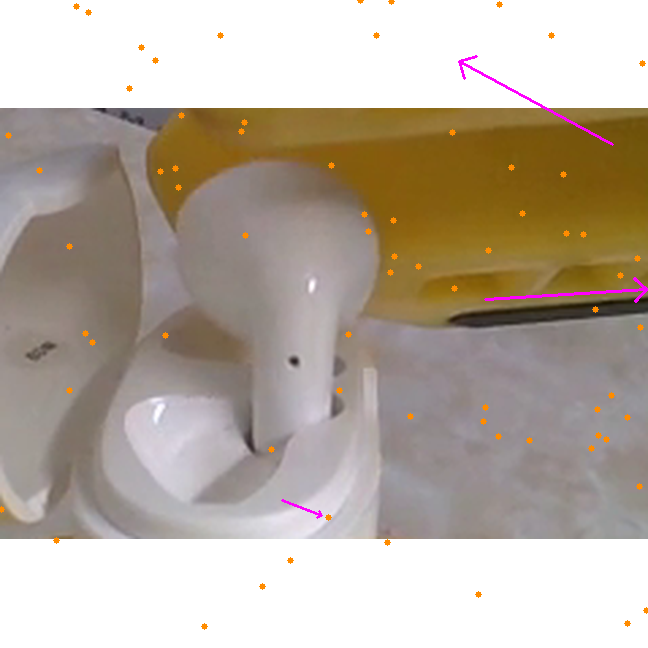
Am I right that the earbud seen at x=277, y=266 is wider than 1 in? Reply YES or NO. NO
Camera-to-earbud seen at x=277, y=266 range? About 3 in
